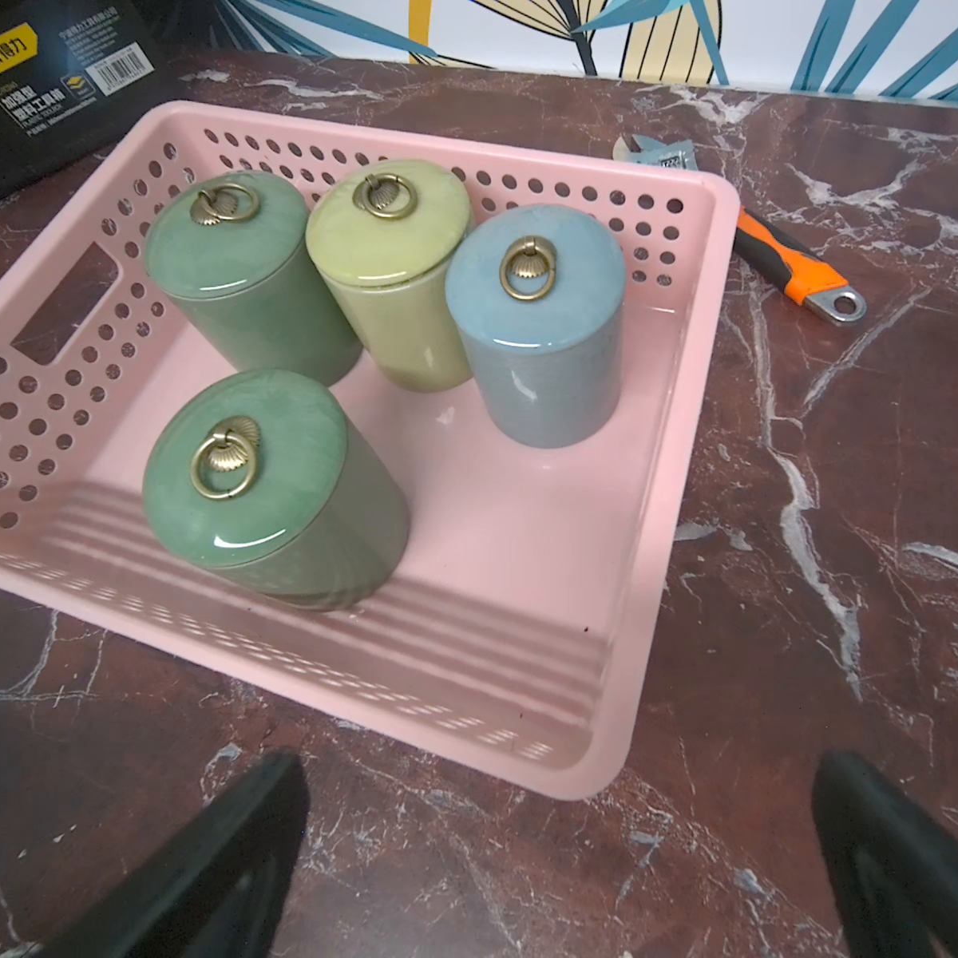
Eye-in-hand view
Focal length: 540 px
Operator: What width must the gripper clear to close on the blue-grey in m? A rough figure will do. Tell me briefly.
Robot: Approximately 0.07 m.
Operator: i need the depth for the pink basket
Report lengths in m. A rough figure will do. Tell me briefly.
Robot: I'd estimate 0.21 m.
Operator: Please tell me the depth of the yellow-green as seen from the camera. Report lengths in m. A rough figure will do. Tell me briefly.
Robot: 0.24 m.
